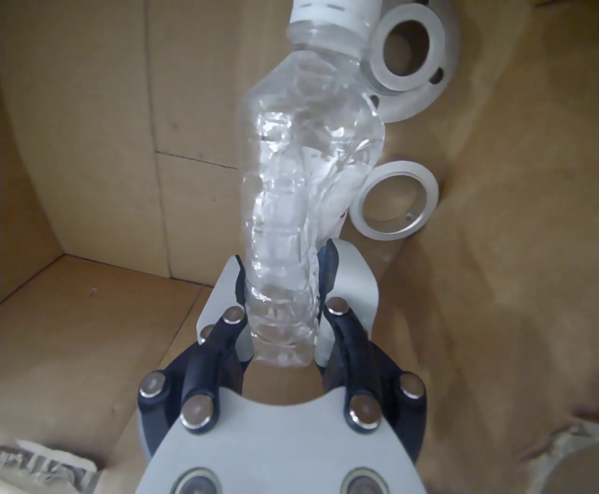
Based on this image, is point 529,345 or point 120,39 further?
point 120,39

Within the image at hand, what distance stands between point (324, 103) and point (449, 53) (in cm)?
7.5

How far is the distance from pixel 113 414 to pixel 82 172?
168 millimetres

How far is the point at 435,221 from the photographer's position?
0.433ft

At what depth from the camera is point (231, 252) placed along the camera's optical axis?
18.5 cm

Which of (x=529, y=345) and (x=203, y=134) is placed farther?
(x=203, y=134)

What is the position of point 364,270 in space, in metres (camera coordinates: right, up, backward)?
(0.031, -0.010, -0.096)

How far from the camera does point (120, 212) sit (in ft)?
0.571

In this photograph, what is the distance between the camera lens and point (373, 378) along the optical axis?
0.205 ft

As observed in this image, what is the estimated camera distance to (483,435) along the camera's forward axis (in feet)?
0.262

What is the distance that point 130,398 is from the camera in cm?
14.6

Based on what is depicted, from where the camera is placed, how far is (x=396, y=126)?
117 millimetres

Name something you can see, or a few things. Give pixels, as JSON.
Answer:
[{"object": "clear bottle", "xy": [300, 178]}]

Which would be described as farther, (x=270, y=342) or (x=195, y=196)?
(x=195, y=196)

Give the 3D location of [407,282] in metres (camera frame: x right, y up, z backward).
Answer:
(0.077, -0.023, -0.147)

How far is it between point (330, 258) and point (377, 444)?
6.5 centimetres

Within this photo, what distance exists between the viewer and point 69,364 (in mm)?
151

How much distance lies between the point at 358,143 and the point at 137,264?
21.7 cm
